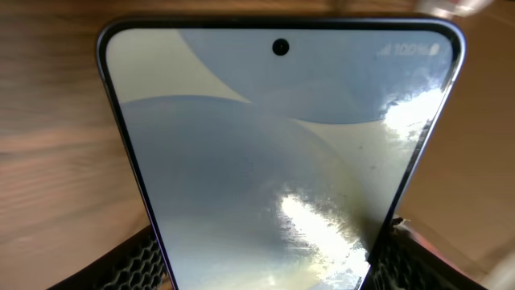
For the TCP to aim directly at the phone at (276,109), the required in-plane correction is 0.5 centimetres to the right and 5.2 centimetres up.
